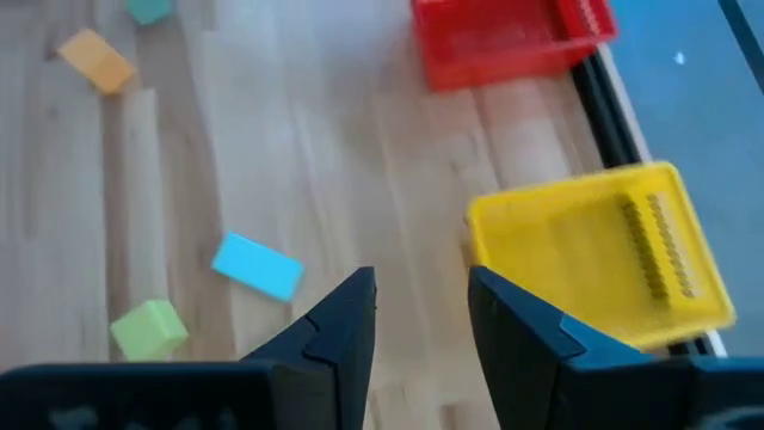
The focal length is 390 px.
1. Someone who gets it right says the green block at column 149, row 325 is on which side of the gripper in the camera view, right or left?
left
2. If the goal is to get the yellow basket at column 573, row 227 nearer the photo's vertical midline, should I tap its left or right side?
right
